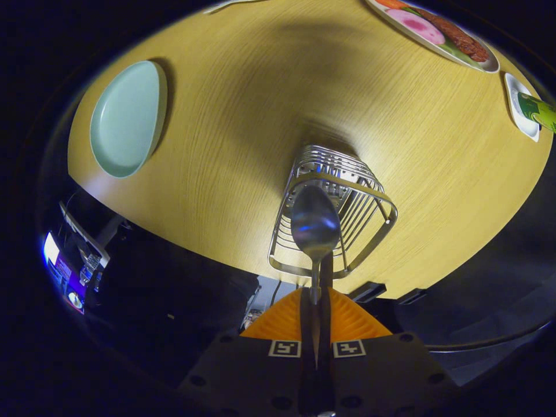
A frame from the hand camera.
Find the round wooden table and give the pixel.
[243, 145]
